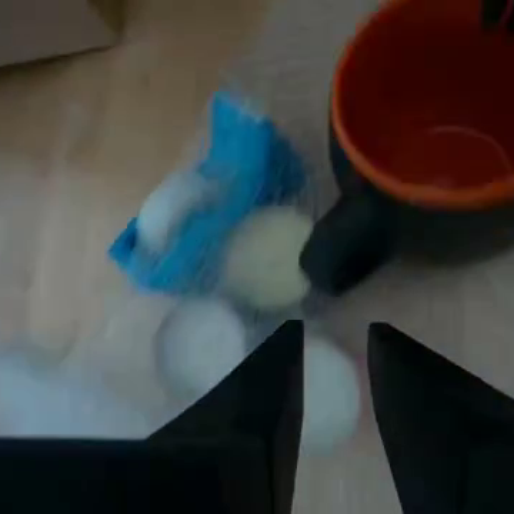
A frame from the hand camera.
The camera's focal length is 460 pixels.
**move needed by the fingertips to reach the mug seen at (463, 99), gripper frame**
2.6 inches right, then 2.1 inches up, then 4.8 inches forward.

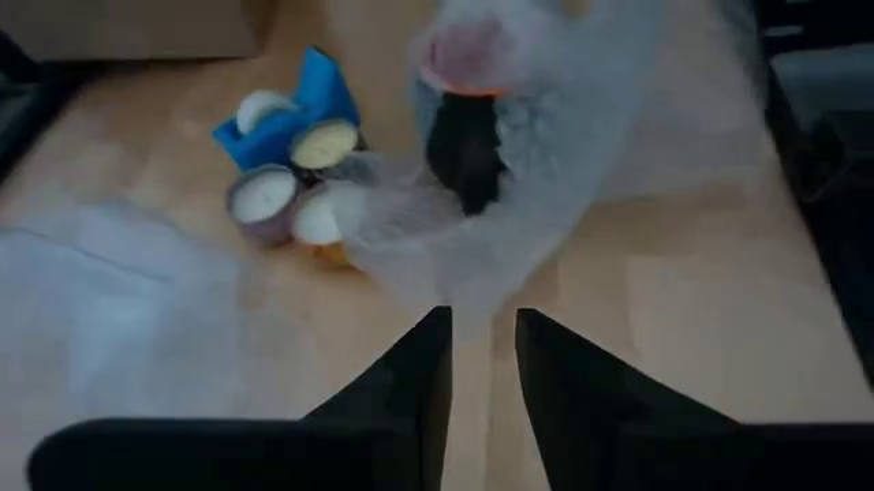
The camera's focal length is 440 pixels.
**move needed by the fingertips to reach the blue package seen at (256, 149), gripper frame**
6.3 inches left, then 0.4 inches up, then 10.5 inches forward.

